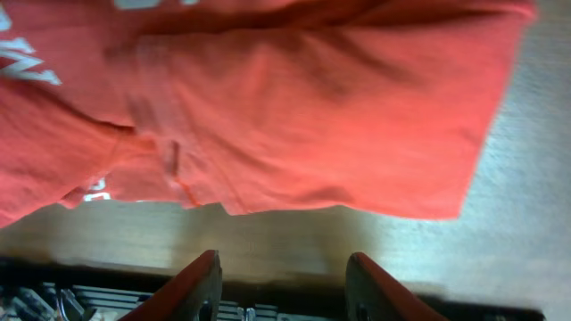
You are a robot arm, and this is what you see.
ok so the spot at (62, 252) and the spot at (534, 96), which one is further away from the camera in this shot
The spot at (62, 252)

ok so the spot at (293, 223) and the spot at (102, 275), which one is further away from the camera in this shot
The spot at (102, 275)

ok so the spot at (149, 136) and the spot at (458, 303), which one is further away from the camera in this shot
The spot at (458, 303)

Find the depth of the spot at (155, 278).
35.7 centimetres

What is the distance between the spot at (293, 223) and the spot at (62, 252), measured point to point?
28.7 centimetres

